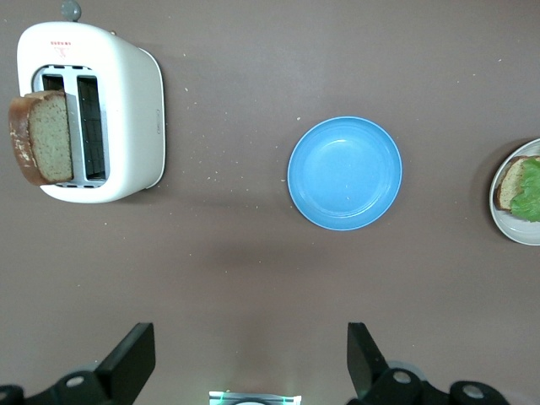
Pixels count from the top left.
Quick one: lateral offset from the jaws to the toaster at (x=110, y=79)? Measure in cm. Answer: left 18.9
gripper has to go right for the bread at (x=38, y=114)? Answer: No.
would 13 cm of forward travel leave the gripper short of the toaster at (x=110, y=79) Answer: Yes.
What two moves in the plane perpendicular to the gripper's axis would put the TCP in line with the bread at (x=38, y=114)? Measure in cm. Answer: left 24.6 and up 14.5
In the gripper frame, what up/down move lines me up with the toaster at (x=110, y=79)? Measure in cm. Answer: up 19.5
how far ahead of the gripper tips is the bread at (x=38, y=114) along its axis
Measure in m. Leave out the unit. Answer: 0.203
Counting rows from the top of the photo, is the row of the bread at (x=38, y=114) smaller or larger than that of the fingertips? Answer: Smaller.
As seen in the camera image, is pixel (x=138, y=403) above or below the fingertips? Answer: Below.
